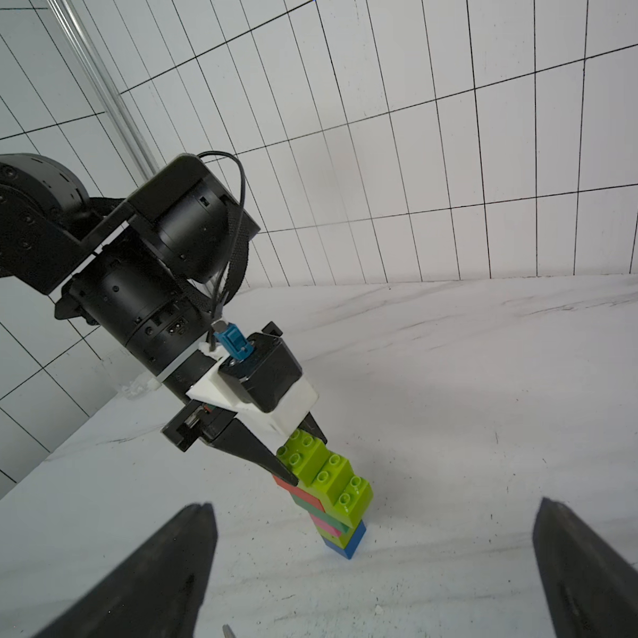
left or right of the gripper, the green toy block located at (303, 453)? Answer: left
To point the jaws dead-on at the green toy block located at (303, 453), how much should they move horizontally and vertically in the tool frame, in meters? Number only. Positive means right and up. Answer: -0.059, -0.136
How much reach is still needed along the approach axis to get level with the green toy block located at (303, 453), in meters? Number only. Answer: 0.155
